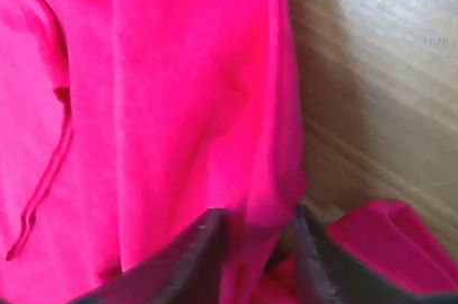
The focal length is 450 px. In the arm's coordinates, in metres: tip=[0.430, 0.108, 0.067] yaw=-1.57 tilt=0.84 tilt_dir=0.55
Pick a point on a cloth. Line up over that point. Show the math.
Cloth: at (103, 80)
Where the gripper would land: (256, 214)
Error right in the image ≈ -0.088 m
Error up in the image ≈ 0.044 m
Image right, in the arm's axes = (cos(yaw), sin(yaw)) = (cos(-1.57), sin(-1.57)) = (0.001, -1.000)
Image up, in the arm's axes = (-sin(yaw), cos(yaw)) = (1.000, 0.001)
Move = error right × image right + error up × image up = -0.088 × (0.001, -1.000) + 0.044 × (1.000, 0.001) = (0.044, 0.088) m
Goal = tip + move = (0.430, 0.108) + (0.044, 0.088) = (0.474, 0.196) m
Length of the move = √(0.044² + 0.088²) = 0.098 m
Already lined up (within 0.02 m)? 0.098 ≥ 0.02, so no
